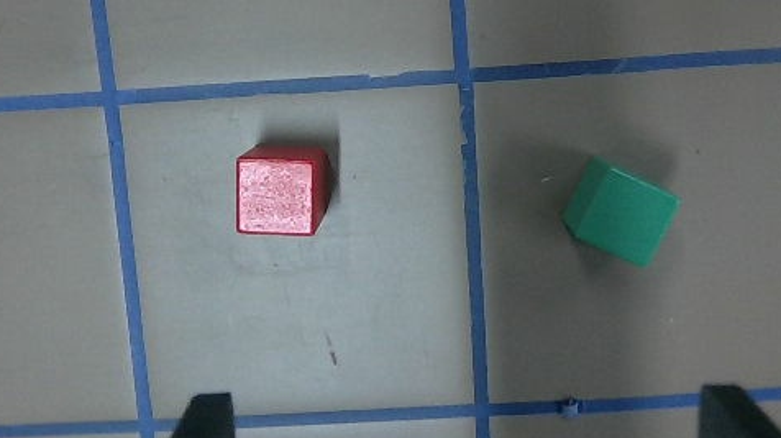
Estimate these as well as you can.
To grasp the green block at <617, 212>, what opening width is needed in mm? It measures about 62mm.
Estimate the distance that separates the red block at <283, 179> and the green block at <617, 212>. [mm] They're about 212mm apart.
what depth is the green block at <617, 212> at
[mm] It's roughly 489mm from the lens.
